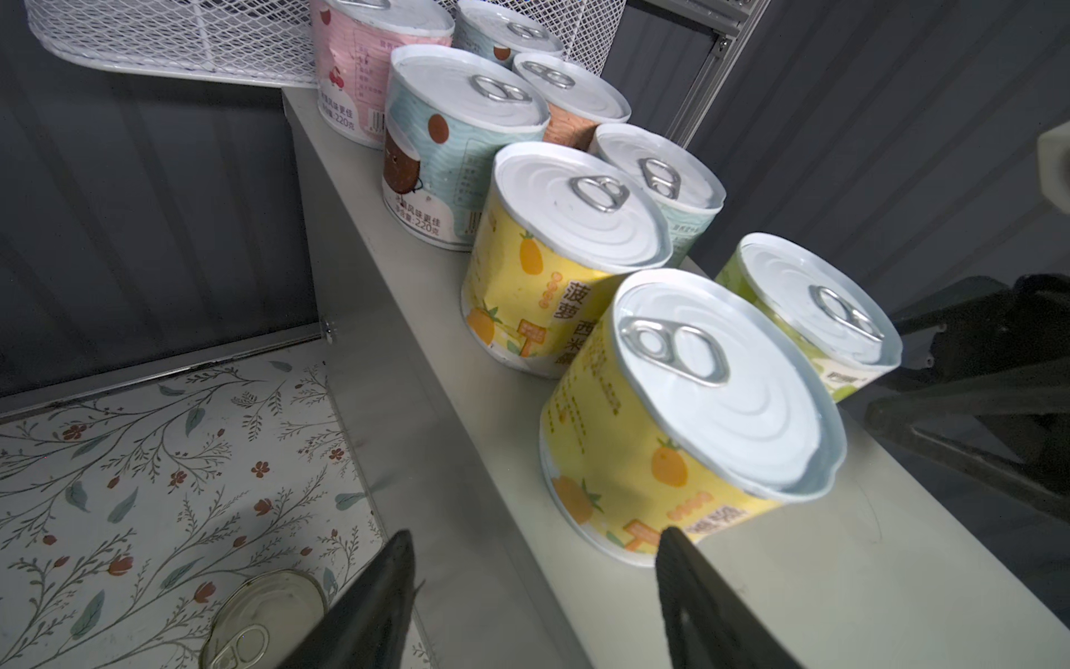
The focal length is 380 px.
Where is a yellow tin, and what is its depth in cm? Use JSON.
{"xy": [692, 428], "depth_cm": 9.3}
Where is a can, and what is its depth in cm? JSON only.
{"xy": [574, 228], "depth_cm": 13.2}
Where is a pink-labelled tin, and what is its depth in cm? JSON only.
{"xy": [358, 29], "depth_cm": 18.7}
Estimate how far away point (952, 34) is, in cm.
45.3
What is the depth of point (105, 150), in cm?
31.1
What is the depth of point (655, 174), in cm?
18.5
